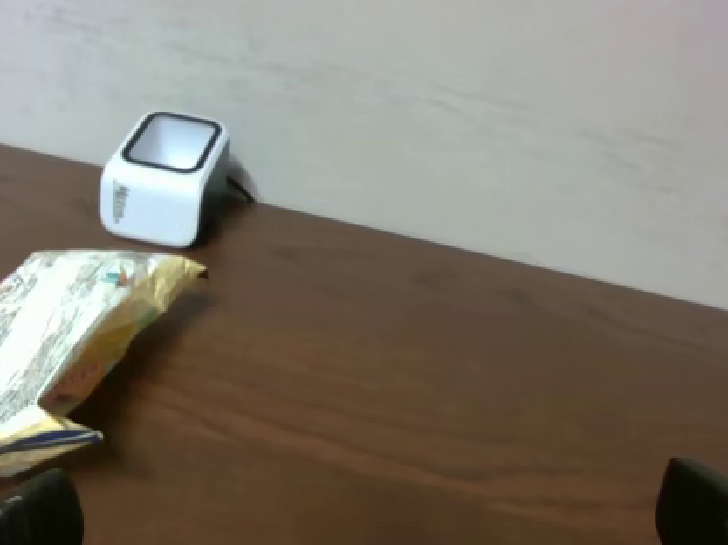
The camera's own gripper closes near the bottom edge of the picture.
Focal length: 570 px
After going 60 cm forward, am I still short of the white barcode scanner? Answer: no
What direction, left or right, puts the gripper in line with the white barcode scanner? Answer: left
